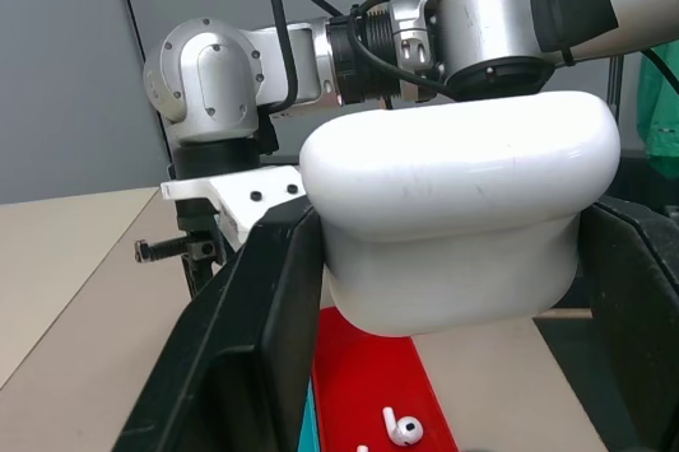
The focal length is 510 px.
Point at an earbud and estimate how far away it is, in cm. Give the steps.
Pixel: (405, 433)
Edges: (385, 422), (421, 438)
Apparent size = sqrt((421 - 385)^2 + (438 - 422)^2) = 39 px
Actual size ≈ 2.3 cm
Depth = focal length * actual size / apparent size = 510 * 2.3 / 39 = 30.1 cm
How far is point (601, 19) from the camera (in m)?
0.285
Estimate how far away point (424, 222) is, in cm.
8.1
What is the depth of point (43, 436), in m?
0.319
